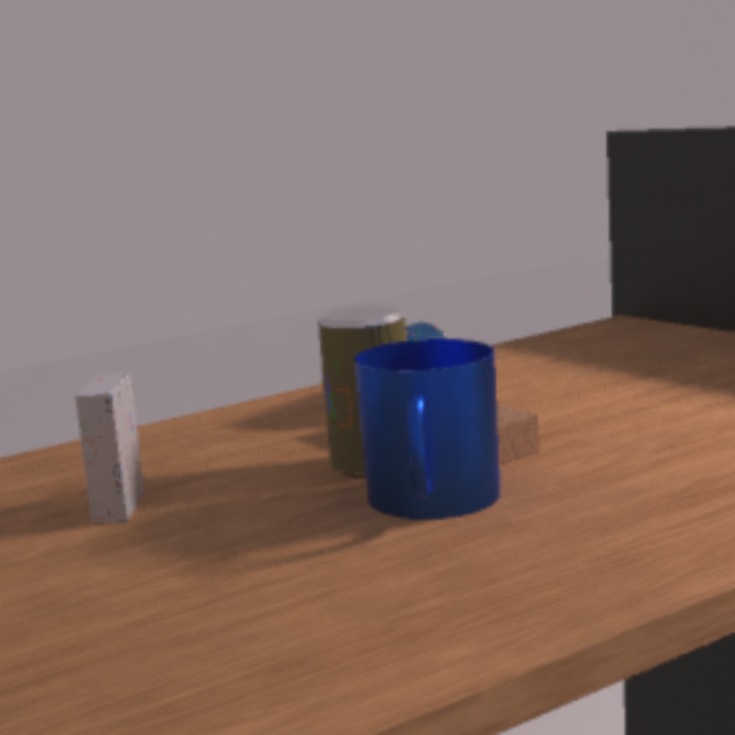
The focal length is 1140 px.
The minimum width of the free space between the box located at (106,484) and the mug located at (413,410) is 17.1 cm.
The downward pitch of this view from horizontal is 13°.
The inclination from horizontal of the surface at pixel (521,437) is 89°.
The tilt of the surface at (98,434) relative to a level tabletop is 90°.
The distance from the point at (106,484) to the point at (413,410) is 23.2 cm.
